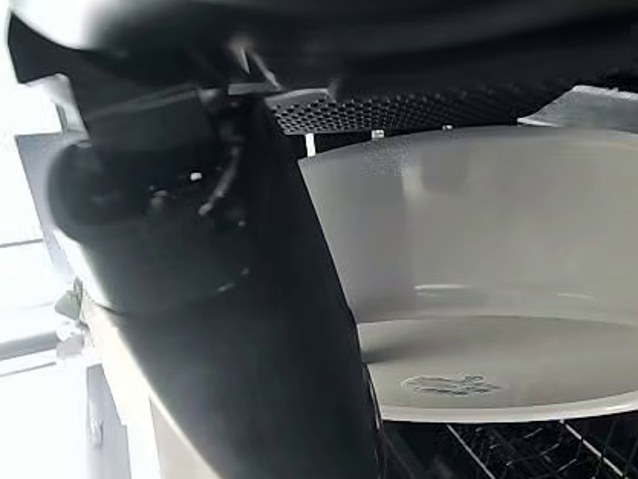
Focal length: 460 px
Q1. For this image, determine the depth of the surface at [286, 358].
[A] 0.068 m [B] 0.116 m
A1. A

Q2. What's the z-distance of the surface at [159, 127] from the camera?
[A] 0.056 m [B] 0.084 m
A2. A

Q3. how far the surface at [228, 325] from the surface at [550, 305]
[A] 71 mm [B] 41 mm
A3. A

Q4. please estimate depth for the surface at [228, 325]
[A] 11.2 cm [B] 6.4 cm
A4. B

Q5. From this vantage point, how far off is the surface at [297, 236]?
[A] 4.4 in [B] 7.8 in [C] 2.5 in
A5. C

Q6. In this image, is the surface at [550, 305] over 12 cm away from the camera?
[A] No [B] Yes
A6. A

